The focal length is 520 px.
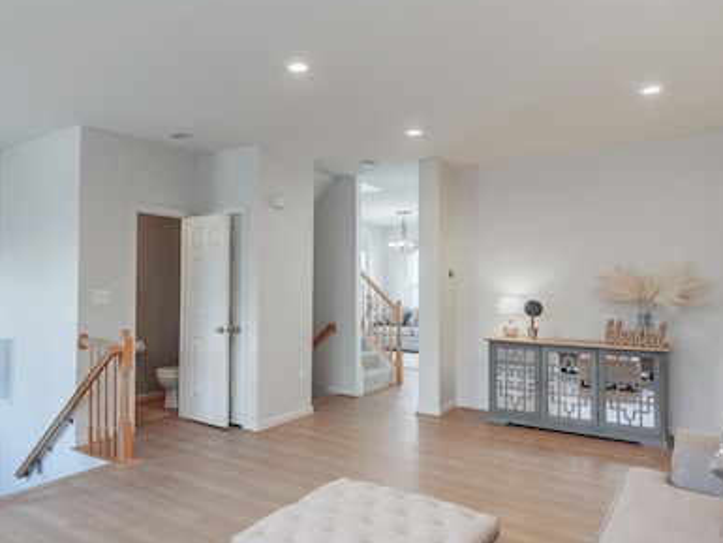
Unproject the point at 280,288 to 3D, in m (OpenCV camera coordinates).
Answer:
(-0.82, 0.17, 5.07)

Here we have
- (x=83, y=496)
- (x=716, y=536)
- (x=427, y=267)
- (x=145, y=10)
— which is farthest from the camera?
(x=427, y=267)

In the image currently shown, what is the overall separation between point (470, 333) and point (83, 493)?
158 inches

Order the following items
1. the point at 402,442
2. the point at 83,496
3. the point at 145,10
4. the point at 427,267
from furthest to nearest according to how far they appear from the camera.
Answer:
the point at 427,267 > the point at 402,442 > the point at 83,496 > the point at 145,10

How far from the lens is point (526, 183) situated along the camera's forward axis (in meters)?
5.58

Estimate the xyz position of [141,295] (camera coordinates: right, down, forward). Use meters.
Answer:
(-2.87, 0.32, 6.53)

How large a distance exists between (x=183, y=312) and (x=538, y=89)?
149 inches

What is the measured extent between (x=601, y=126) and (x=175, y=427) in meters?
4.64

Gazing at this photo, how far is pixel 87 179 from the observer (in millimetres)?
4280

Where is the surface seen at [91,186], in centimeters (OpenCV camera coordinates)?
(-234, -73, 430)

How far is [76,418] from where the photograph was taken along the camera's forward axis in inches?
165

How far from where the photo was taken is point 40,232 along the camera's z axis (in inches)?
181

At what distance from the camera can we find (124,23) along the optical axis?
257 centimetres

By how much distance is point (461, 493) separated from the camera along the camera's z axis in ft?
11.3

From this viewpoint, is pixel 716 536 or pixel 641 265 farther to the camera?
pixel 641 265

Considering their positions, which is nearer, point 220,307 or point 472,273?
point 220,307

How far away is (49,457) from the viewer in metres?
4.39

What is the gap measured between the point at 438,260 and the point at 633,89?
2.40m

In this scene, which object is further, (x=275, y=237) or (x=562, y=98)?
(x=275, y=237)

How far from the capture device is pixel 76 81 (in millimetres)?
3301

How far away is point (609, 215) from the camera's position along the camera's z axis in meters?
5.20

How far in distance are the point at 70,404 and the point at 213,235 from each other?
1906 millimetres

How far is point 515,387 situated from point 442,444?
1072mm
